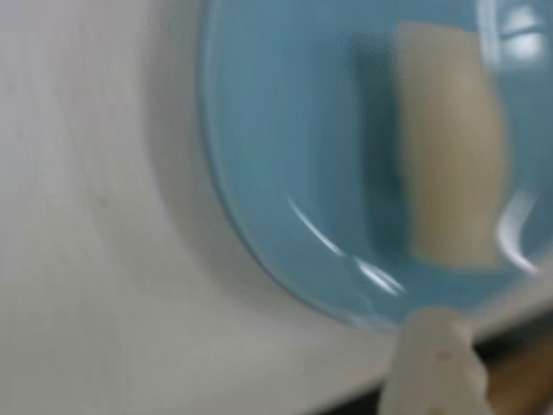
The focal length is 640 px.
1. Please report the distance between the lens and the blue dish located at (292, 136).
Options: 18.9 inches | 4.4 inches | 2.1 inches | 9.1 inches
9.1 inches
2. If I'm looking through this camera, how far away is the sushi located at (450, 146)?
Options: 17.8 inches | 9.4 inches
9.4 inches
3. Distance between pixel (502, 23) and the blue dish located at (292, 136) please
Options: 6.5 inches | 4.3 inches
4.3 inches
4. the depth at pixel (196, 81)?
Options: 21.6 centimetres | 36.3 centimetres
21.6 centimetres
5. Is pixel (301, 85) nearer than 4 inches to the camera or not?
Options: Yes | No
No
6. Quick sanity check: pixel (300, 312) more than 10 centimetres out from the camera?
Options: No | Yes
Yes
